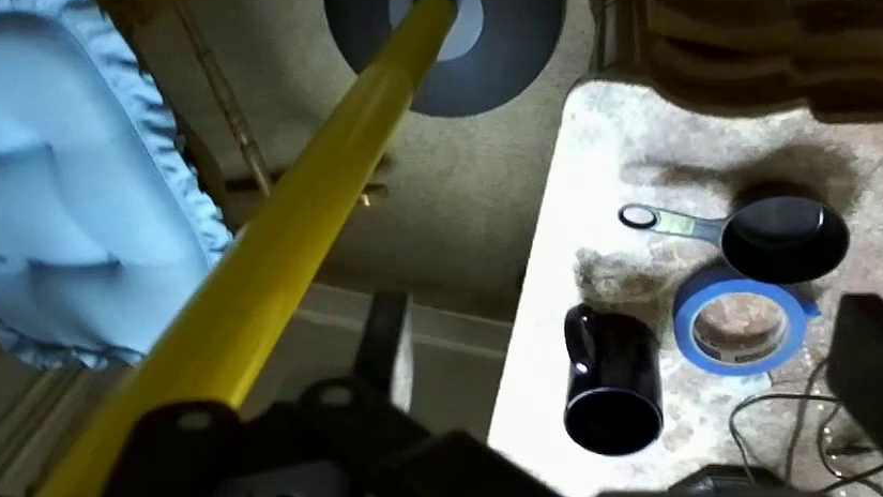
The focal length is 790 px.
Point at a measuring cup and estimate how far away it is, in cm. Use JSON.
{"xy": [782, 242], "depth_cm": 62.8}
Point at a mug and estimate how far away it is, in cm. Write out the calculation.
Position in the image: (617, 380)
Opposite edges: (612, 456), (614, 313)
Apparent span = √((614 - 612)² + (456 - 313)²) = 143 px
Actual span ≈ 12.3 cm
Distance = focal length × actual span / apparent span = 790 × 12.3 / 143 = 68.0 cm
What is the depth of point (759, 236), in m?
0.626
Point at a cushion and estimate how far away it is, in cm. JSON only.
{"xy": [47, 194], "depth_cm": 86.9}
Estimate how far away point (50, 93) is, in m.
0.788
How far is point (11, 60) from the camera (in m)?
0.776
